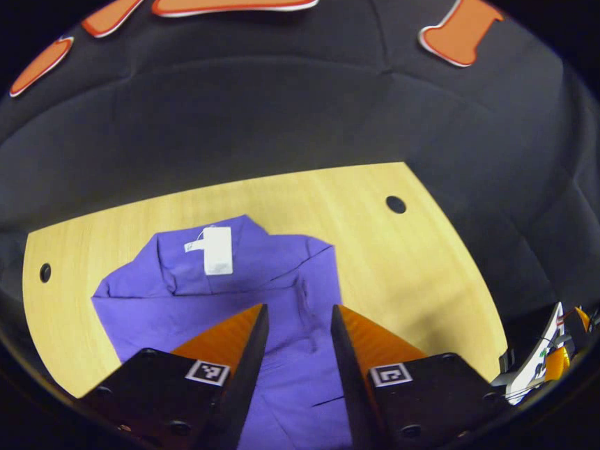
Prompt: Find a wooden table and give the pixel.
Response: <410, 267>

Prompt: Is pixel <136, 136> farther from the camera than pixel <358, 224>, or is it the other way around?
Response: Pixel <358, 224>.

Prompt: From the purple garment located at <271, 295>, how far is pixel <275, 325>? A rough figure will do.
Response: 0.06 meters.

